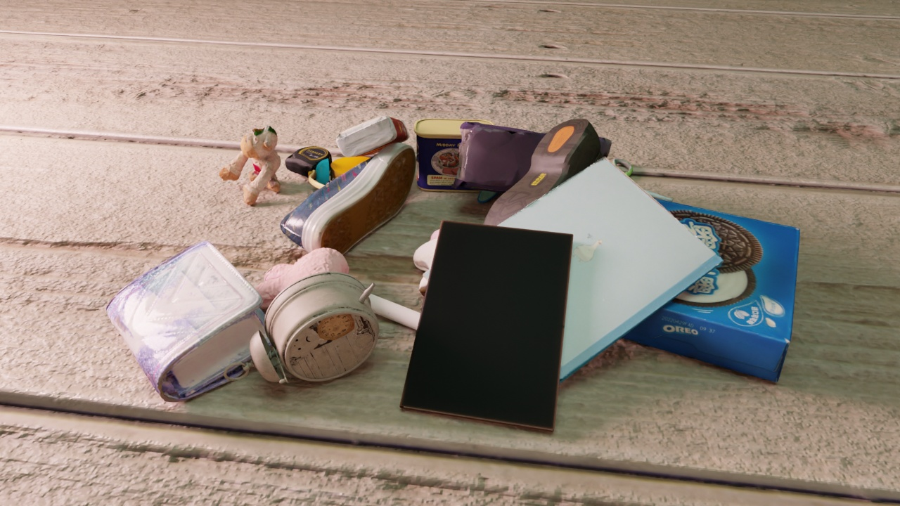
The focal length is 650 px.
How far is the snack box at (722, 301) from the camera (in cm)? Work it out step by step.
Edge pixels: (624, 336), (780, 373)
Real size: about 18.2 cm
Size in the image = sqrt((780 - 624)^2 + (373 - 336)^2) = 160 px
Depth = focal length * real size / size in the image = 650 * 18.2 / 160 = 73.9 cm
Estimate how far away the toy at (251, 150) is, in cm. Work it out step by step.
Edge pixels: (253, 128), (253, 205)
Real size: about 10.9 cm
Size in the image = 205 - 128 = 77 px
Depth = focal length * real size / size in the image = 650 * 10.9 / 77 = 92.0 cm
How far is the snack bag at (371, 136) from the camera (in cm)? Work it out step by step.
Edge pixels: (339, 149), (403, 123)
Real size: about 10.1 cm
Size in the image = sqrt((403 - 339)^2 + (149 - 123)^2) = 69 px
Depth = focal length * real size / size in the image = 650 * 10.1 / 69 = 95.1 cm
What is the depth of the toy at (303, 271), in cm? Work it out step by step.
Edge pixels: (257, 292), (343, 255)
Real size: about 10.4 cm
Size in the image = sqrt((343 - 257)^2 + (292 - 255)^2) = 94 px
Depth = focal length * real size / size in the image = 650 * 10.4 / 94 = 71.9 cm
